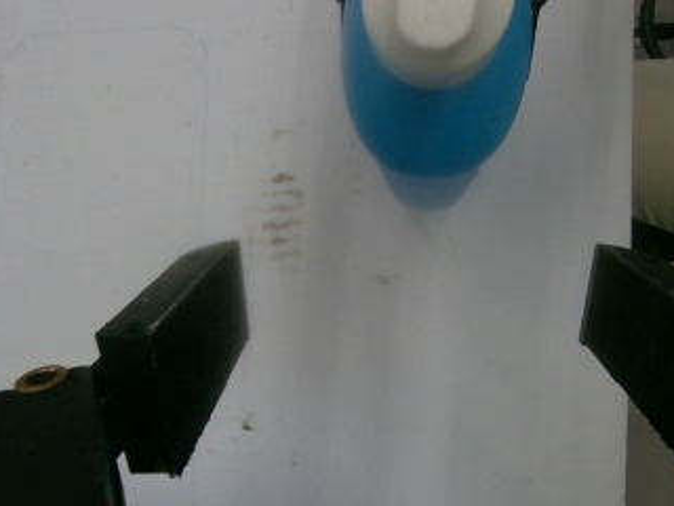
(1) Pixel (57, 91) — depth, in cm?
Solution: roughly 37.7 cm
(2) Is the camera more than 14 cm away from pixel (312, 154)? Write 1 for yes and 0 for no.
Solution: 1
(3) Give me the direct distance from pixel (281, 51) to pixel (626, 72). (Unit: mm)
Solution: roughly 241 mm
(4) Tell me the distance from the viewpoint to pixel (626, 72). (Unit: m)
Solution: roughly 0.290 m
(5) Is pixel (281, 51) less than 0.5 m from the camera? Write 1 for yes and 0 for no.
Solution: 1
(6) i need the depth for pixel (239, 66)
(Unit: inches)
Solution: roughly 13.6 in
